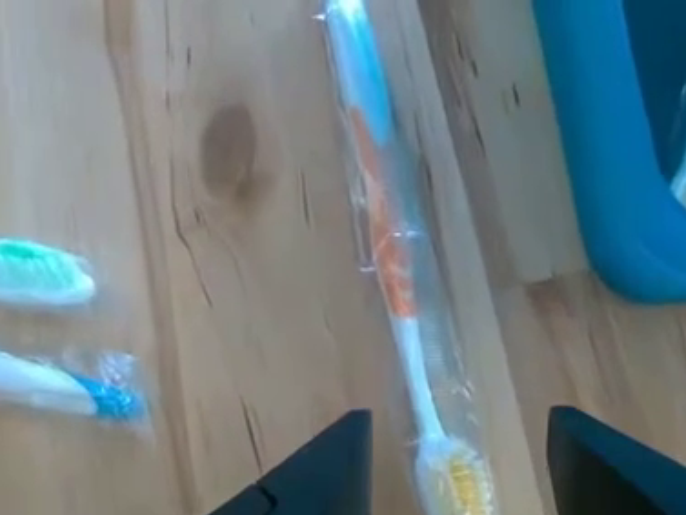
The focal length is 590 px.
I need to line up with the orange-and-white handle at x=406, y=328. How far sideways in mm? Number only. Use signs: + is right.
-13
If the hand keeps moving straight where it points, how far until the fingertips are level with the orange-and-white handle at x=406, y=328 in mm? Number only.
50
